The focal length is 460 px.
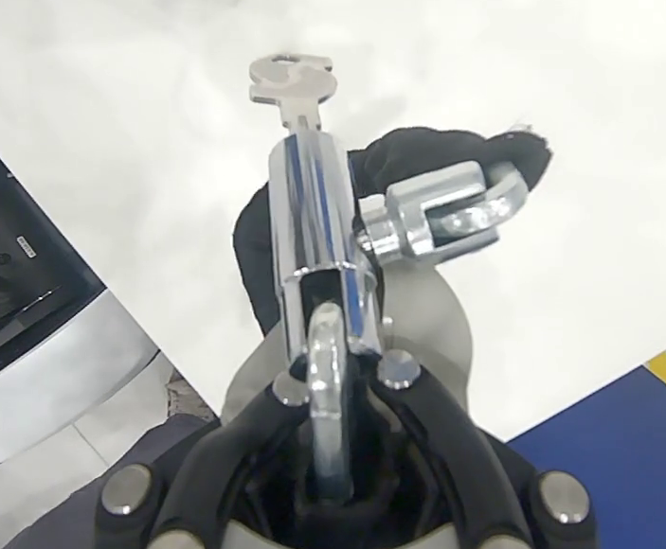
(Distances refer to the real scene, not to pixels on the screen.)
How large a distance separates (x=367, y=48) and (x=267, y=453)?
31.7 centimetres

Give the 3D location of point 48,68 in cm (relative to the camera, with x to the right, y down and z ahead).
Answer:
(-21.4, -15.6, 33.0)

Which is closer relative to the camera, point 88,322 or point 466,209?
point 466,209

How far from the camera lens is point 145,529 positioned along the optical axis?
0.226 ft

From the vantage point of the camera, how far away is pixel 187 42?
12.79 inches

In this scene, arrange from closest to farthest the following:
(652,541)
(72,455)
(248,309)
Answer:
(248,309) → (652,541) → (72,455)

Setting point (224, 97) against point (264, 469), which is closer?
point (264, 469)

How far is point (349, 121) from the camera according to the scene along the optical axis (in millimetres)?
341

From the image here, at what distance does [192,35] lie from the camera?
324 mm

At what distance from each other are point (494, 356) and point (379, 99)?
0.23 metres

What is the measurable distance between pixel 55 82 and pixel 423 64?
279mm

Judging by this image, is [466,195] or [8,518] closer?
[466,195]

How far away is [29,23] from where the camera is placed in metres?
0.32

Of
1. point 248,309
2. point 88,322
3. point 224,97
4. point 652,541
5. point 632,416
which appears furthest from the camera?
point 88,322

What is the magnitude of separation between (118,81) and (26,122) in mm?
83

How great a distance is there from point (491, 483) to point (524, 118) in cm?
33.1

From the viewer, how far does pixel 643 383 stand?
0.61 meters

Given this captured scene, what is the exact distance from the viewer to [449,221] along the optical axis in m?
0.10

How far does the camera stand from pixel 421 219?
0.10 metres

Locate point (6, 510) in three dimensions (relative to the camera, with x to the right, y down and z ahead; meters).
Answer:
(-0.955, 0.697, 1.286)

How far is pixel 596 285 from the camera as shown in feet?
1.22

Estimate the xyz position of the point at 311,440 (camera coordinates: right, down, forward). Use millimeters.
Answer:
(-3, 30, 83)

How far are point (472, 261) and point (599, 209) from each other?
0.10 m
